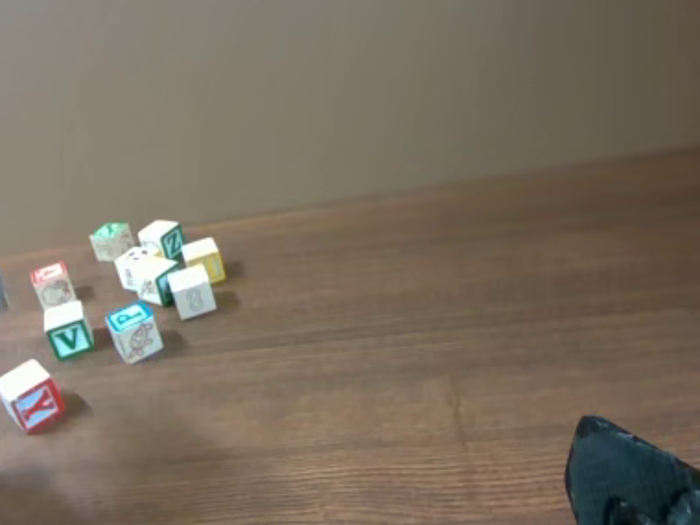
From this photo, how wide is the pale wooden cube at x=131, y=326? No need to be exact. It measures about 0.03 meters.
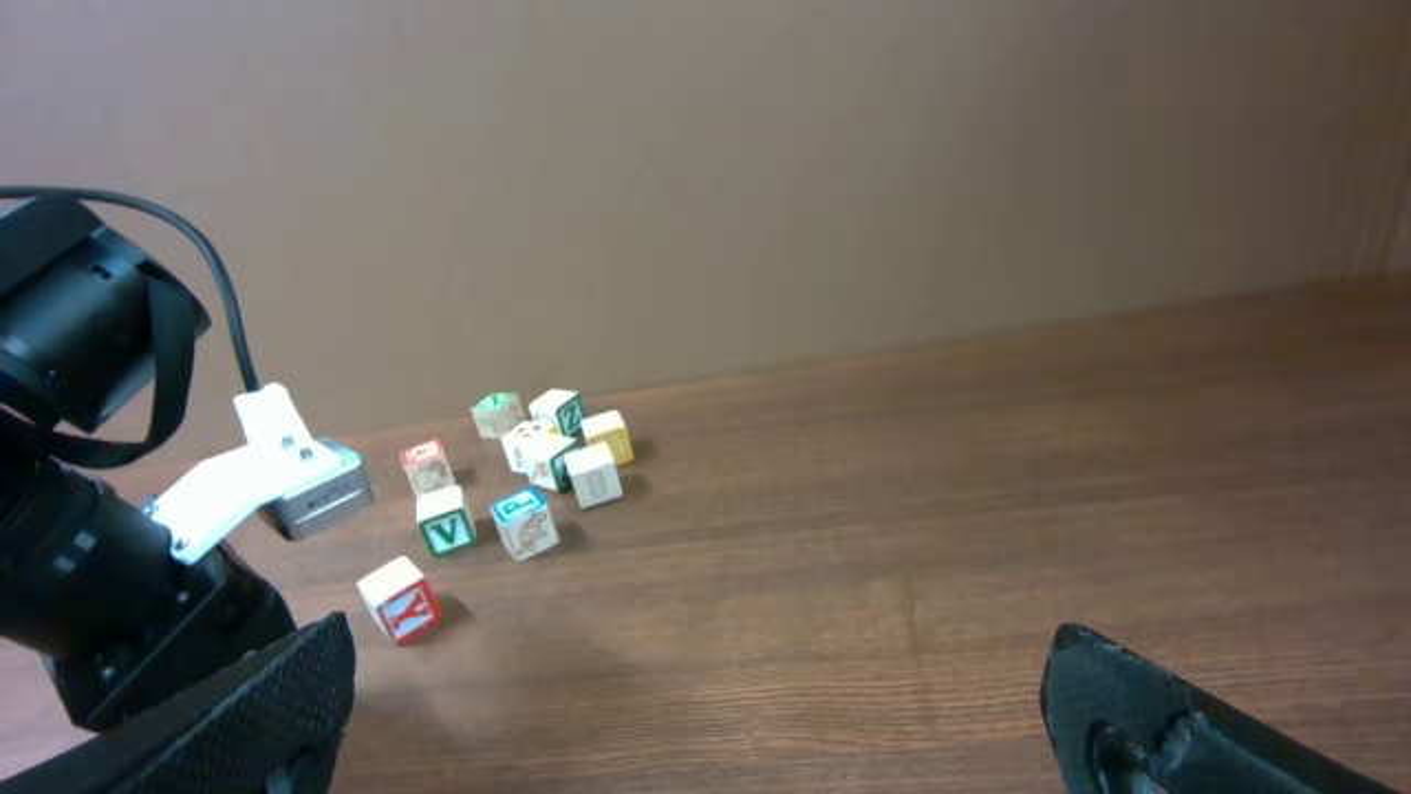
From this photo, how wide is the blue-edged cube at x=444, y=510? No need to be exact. It measures about 0.03 meters.
